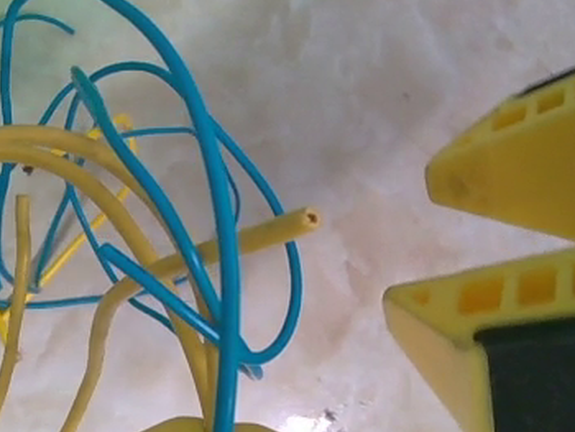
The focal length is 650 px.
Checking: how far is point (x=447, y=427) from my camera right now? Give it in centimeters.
28.1 cm

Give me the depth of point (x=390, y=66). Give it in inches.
12.4 in

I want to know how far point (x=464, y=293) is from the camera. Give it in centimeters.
14.4 cm

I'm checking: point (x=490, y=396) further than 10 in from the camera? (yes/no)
no

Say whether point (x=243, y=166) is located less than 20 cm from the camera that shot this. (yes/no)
no

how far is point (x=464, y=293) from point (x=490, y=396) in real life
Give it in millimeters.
22 mm

